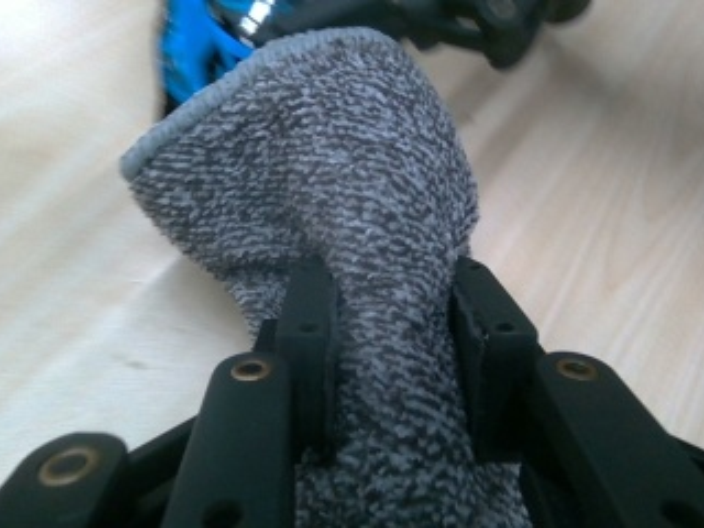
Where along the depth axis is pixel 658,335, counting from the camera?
175 millimeters.
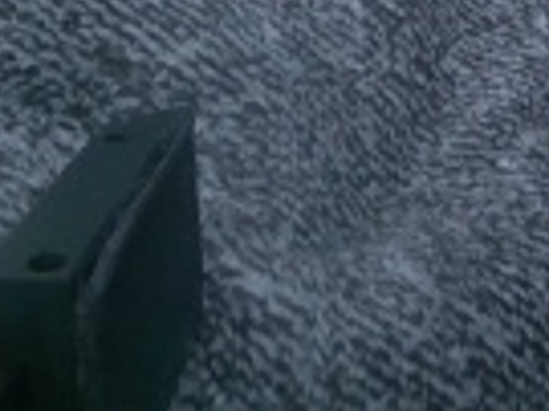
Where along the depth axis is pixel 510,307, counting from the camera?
93 millimeters.
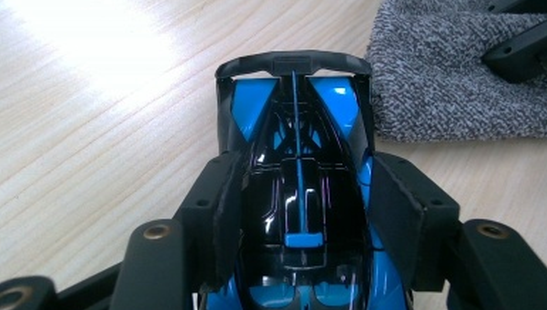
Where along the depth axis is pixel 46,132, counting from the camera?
162 millimeters.
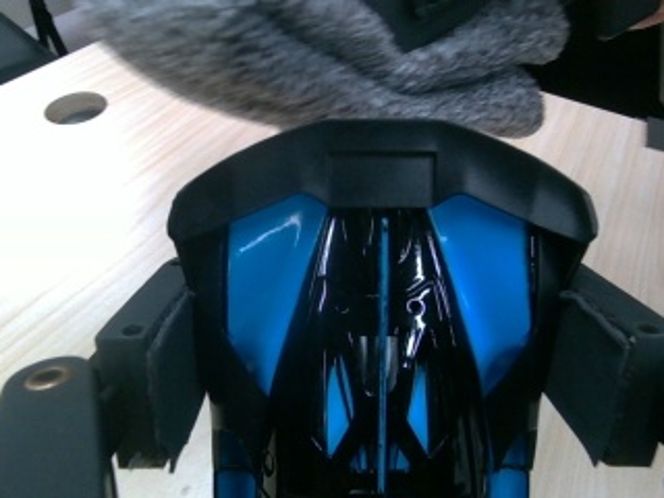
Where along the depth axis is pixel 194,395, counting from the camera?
76 millimeters.
